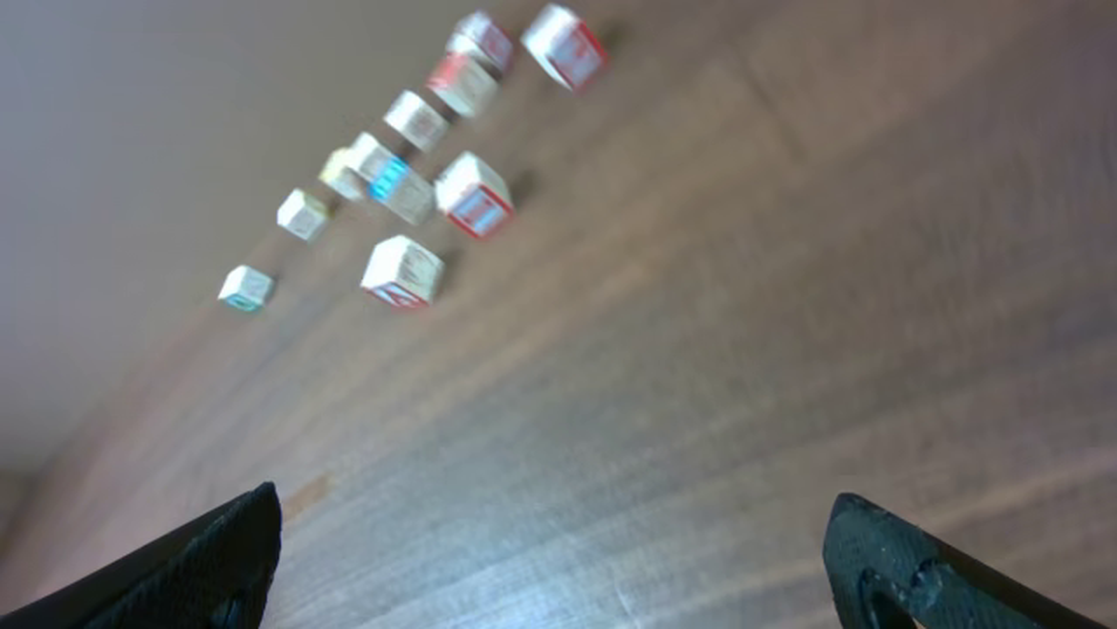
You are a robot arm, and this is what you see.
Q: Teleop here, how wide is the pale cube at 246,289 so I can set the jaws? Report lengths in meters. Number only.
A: 0.041
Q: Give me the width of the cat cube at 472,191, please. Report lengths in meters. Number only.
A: 0.046
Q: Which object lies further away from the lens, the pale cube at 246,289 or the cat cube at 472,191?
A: pale cube
